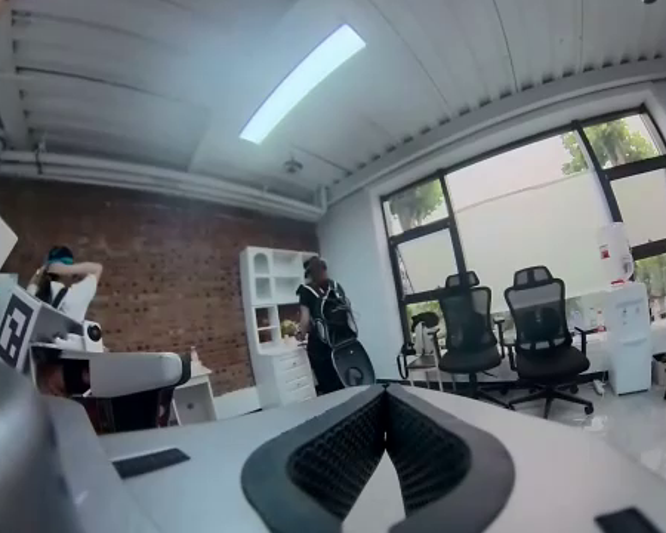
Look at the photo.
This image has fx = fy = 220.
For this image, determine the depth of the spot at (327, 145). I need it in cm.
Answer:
229.1 centimetres.
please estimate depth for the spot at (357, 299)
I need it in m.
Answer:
2.780 metres.
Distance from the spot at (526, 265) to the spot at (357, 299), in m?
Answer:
1.967 metres.
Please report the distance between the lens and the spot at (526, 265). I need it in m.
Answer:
1.644 metres.
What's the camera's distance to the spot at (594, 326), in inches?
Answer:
43.8 inches.
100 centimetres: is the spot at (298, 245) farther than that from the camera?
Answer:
Yes.
